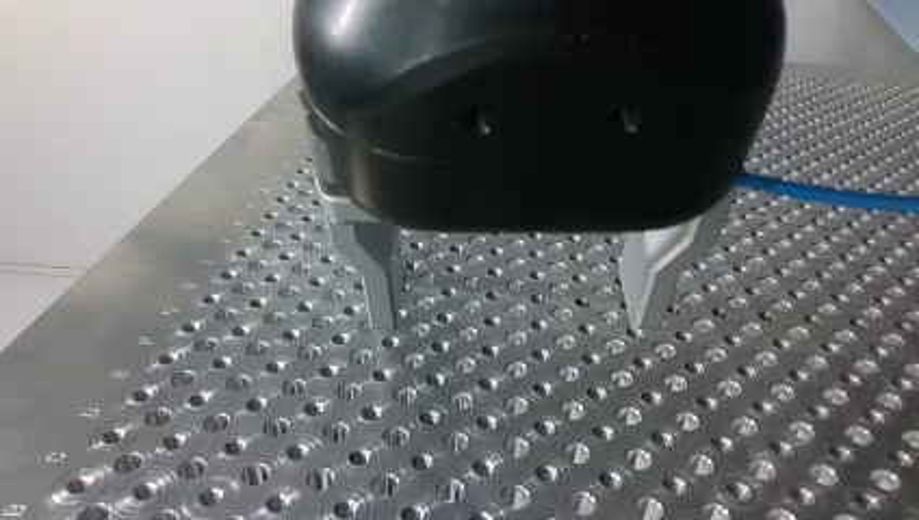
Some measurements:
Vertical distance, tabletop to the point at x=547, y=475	0 in
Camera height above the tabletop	6 in
